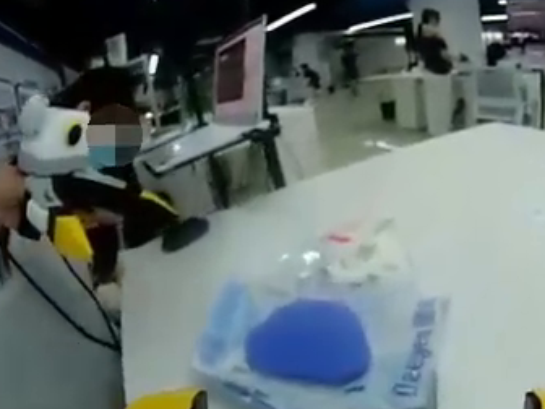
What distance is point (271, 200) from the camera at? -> It's roughly 73.2 cm from the lens.
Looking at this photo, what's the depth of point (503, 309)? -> 27.3 cm or so.
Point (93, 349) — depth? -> Its depth is about 35.8 cm.
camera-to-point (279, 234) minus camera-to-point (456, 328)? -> 29.3 cm farther.
